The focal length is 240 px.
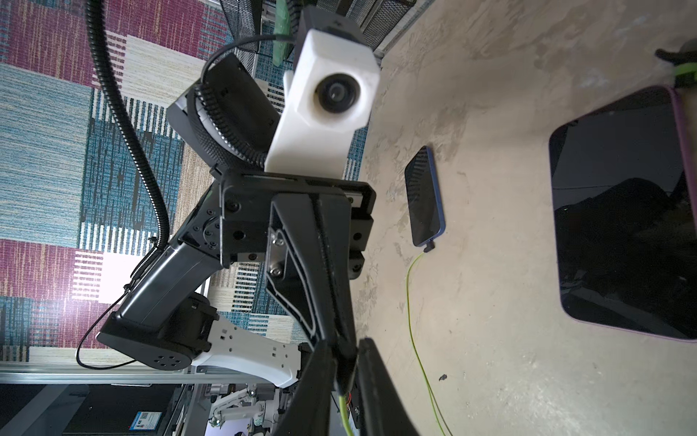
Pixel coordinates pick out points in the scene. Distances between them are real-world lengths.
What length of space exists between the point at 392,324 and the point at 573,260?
0.302 meters

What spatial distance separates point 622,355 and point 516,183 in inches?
5.86

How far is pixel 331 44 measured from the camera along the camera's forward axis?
111 millimetres

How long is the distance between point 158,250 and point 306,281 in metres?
0.233

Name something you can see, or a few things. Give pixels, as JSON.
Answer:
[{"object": "pale yellow-green cable", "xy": [344, 408]}]

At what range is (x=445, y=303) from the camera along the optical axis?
0.322 meters

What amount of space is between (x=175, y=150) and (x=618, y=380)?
2.896 ft

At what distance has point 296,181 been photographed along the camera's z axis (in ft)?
0.513

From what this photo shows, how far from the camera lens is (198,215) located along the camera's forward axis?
237mm

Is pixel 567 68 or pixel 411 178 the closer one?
pixel 567 68

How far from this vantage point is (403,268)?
0.435 metres

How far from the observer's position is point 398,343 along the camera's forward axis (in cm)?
40.9

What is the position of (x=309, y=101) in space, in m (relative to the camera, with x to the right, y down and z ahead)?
(-0.018, -0.053, 0.122)

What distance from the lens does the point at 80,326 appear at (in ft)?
2.262

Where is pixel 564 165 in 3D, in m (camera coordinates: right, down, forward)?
(0.185, -0.040, 0.205)

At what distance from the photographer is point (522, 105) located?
0.853ft

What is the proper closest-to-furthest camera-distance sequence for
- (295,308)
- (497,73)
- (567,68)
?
(295,308), (567,68), (497,73)

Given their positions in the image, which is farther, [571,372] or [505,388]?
[505,388]
